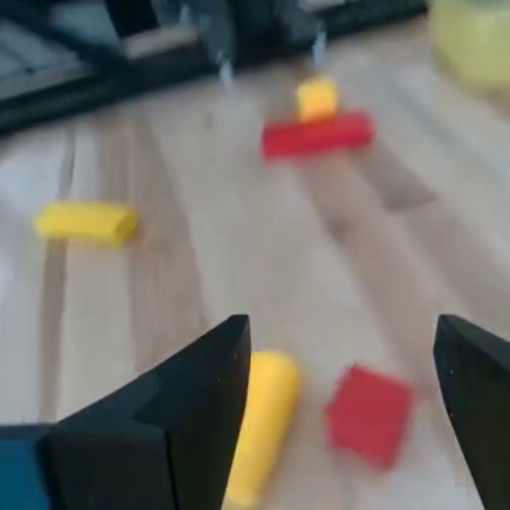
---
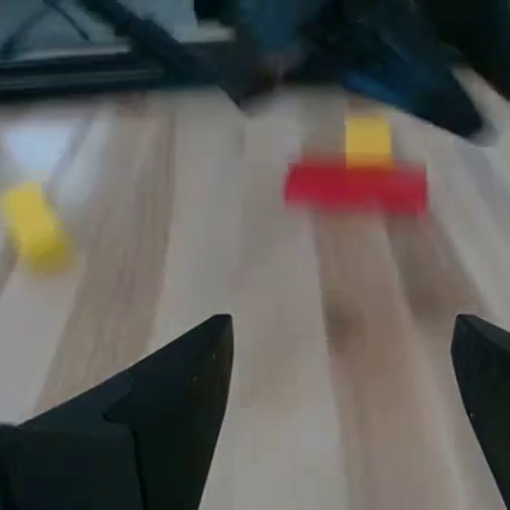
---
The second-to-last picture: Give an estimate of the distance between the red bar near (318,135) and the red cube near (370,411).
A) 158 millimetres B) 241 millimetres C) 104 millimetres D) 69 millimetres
B) 241 millimetres
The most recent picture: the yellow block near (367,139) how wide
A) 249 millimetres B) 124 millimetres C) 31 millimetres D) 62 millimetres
C) 31 millimetres
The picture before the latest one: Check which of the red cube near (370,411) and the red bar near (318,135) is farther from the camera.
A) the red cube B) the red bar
B) the red bar
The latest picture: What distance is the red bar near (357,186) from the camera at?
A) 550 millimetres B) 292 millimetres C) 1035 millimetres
B) 292 millimetres
